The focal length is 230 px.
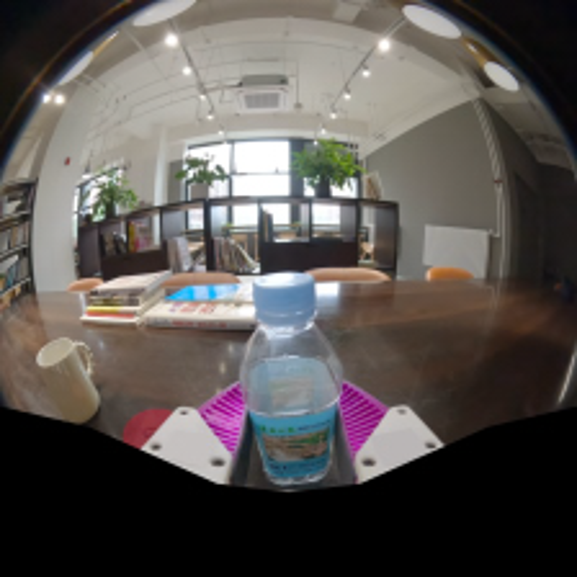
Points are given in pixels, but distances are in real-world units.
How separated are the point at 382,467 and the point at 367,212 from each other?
5956mm

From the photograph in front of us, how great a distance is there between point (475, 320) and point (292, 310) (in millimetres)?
575

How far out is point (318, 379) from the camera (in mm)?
99

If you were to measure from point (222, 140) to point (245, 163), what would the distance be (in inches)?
41.31

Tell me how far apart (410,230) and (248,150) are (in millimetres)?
4605

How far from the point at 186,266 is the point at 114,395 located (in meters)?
1.636

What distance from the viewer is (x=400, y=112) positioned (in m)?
3.211

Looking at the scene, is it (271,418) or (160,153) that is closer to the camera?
(271,418)

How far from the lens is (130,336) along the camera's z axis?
391 mm

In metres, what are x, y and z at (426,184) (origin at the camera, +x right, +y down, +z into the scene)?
(2.466, -1.865, 3.171)

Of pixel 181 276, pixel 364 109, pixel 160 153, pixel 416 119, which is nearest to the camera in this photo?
pixel 181 276

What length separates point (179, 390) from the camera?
256 millimetres

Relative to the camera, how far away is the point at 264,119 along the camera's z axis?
15.415 ft

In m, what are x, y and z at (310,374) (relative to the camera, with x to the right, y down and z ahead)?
(0.010, 0.040, 0.098)

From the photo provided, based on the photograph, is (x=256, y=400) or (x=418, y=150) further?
(x=418, y=150)

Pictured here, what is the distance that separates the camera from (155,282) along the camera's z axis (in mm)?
557

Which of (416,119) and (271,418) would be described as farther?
(416,119)

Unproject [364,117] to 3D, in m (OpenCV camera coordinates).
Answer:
(1.927, -4.367, 4.252)

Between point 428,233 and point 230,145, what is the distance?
539.4 cm

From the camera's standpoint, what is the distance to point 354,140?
517.7cm

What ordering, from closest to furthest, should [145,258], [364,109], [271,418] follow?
[271,418] → [145,258] → [364,109]

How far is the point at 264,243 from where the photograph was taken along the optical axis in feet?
5.126

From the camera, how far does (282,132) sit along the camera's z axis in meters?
5.000
